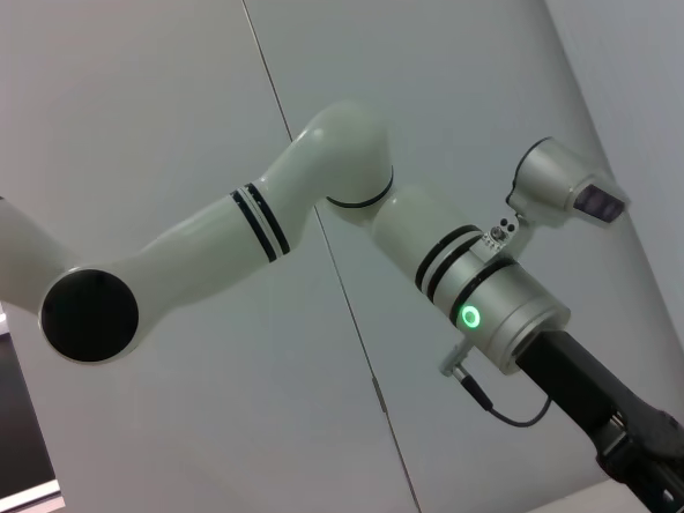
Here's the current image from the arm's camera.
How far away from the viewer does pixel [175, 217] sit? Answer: Close to 85.7 cm.
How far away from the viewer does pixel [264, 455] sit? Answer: Close to 84.2 cm.
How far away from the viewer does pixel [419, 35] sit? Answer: Close to 89.5 cm.
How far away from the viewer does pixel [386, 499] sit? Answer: Close to 84.7 cm.
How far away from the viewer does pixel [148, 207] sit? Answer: Close to 85.6 cm.
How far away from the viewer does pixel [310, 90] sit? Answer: Close to 87.9 cm.
